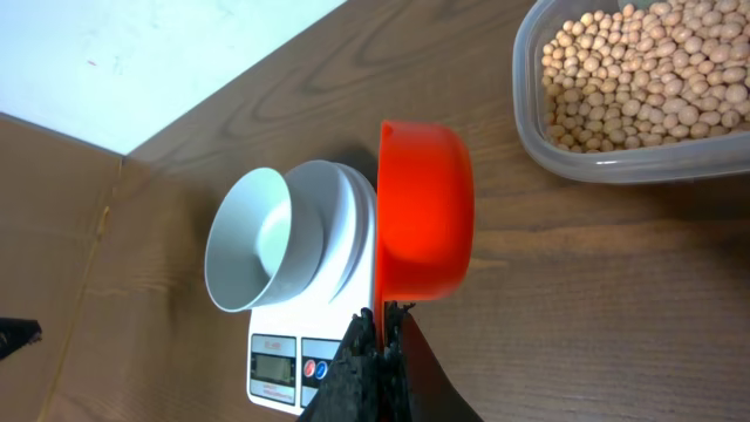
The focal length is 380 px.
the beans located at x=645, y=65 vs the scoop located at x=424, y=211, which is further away The beans is farther.
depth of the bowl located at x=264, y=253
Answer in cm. Estimated at 35.9cm.
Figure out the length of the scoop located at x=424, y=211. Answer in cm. around 4.7cm
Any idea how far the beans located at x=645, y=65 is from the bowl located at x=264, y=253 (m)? Looks like 0.314m.
